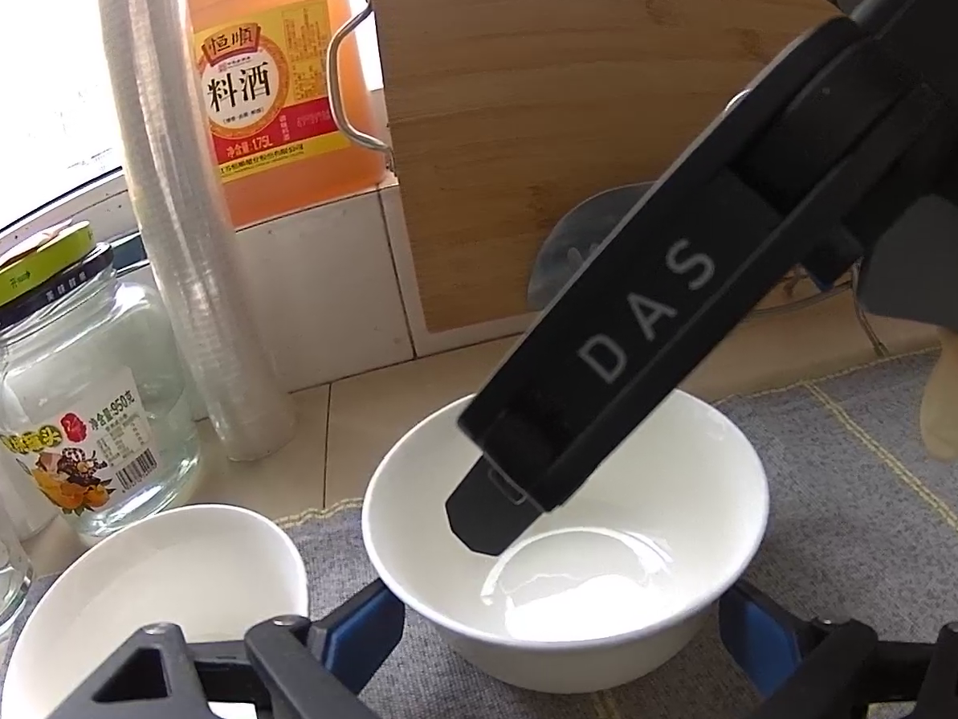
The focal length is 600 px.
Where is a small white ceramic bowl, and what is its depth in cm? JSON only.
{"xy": [608, 585], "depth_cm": 18.3}
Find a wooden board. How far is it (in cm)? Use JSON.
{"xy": [559, 48], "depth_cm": 23.6}
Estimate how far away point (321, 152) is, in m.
0.28
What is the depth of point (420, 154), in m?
0.23
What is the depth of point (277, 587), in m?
0.15
